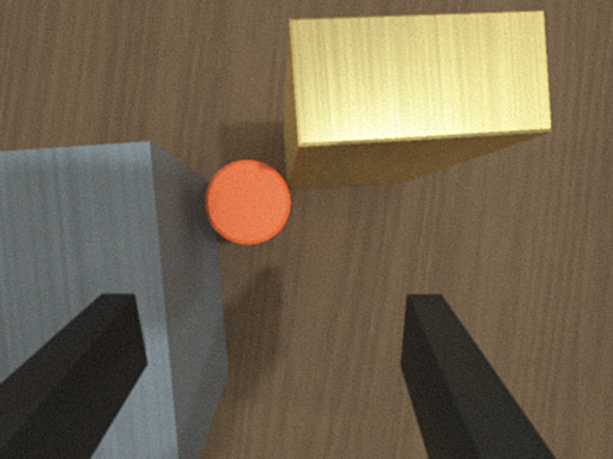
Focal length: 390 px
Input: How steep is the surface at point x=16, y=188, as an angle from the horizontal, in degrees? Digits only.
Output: 0
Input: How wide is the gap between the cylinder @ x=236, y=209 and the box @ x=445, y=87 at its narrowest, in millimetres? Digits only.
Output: 5
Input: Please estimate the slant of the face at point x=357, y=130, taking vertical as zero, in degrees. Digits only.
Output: 90
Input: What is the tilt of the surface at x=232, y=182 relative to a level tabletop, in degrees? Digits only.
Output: 0
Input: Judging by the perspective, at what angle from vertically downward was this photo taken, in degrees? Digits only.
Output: 4
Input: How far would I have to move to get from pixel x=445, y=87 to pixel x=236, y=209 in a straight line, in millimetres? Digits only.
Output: 73
